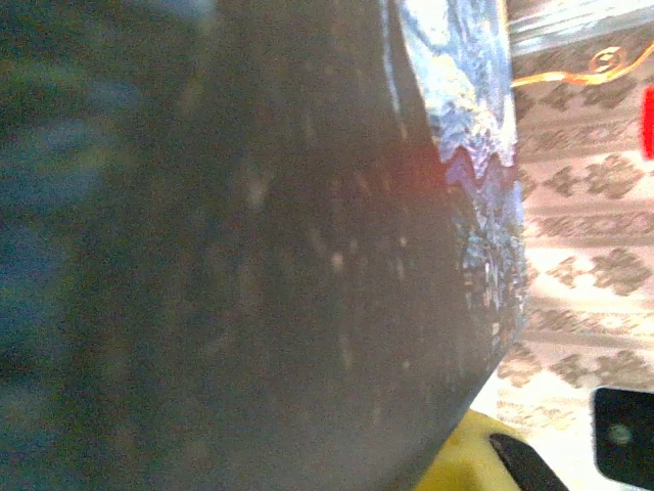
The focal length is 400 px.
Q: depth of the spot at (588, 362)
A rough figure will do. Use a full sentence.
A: The distance between the camera and the spot at (588, 362) comes out to 53 centimetres.
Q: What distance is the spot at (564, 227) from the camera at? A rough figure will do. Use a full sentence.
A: The distance between the camera and the spot at (564, 227) comes out to 58 centimetres.
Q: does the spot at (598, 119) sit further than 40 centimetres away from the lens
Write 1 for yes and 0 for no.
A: 1
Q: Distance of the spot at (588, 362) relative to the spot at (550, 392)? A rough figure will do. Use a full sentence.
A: The spot at (550, 392) and the spot at (588, 362) sit about 6 centimetres from each other.
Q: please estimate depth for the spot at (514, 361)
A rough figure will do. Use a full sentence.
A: The camera depth at the spot at (514, 361) is 57 centimetres.
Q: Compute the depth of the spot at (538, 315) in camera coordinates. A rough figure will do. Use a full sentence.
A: In camera coordinates, the spot at (538, 315) has a depth of 57 centimetres.
